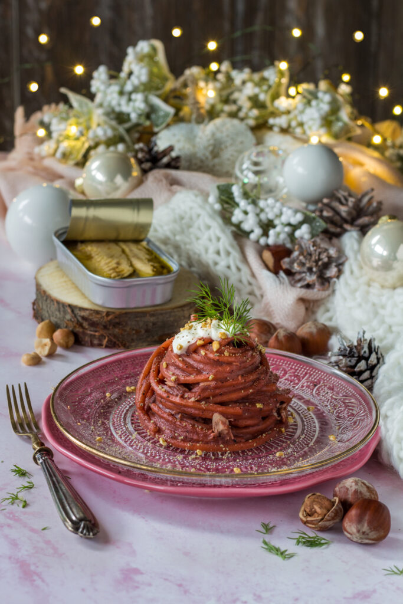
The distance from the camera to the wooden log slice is 0.78m.
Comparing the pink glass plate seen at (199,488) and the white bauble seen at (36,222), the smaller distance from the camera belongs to the pink glass plate.
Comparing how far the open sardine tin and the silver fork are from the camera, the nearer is the silver fork.
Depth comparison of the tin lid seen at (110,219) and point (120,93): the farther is point (120,93).
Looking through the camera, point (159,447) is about 0.61m away.
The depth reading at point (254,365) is 0.63m.
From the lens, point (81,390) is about 0.66m away.
